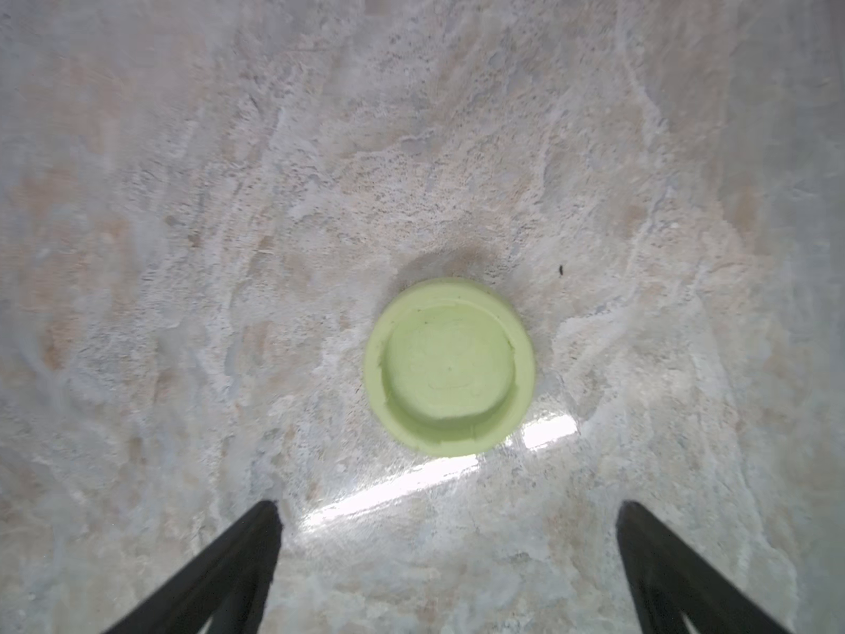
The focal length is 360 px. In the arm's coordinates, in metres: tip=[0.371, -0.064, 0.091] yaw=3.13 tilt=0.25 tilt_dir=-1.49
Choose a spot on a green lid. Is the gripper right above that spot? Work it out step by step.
Green lid: at (449, 371)
Going straight down, the gripper lands at: (460, 389)
Offset right in the picture ~ -0.005 m
Offset up in the picture ~ 0.009 m
Picture right, in the arm's axes = (cos(yaw), sin(yaw)) = (cos(3.13), sin(3.13)) = (-1.000, 0.012)
Picture up, in the arm's axes = (-sin(yaw), cos(yaw)) = (-0.012, -1.000)
Move = offset right * picture right + offset up * picture up = -0.005 * (-1.000, 0.012) + 0.009 * (-0.012, -1.000) = (0.005, -0.009) m
Goal = tip + move = (0.371, -0.064) + (0.005, -0.009) = (0.376, -0.073) m
Distance to move = sqrt(0.005**2 + (-0.009)**2) = 0.010 m
Lined up (within 0.02 m)? 0.010 < 0.02, so yes
